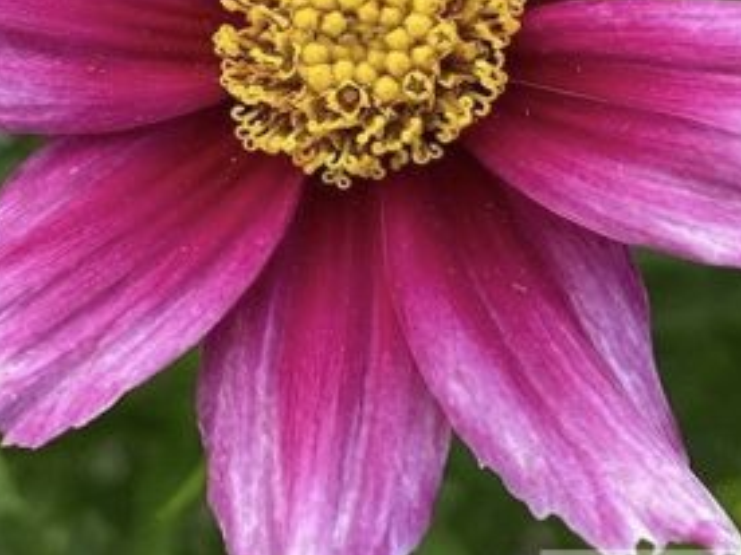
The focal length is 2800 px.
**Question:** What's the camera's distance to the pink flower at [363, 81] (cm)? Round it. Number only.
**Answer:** 12

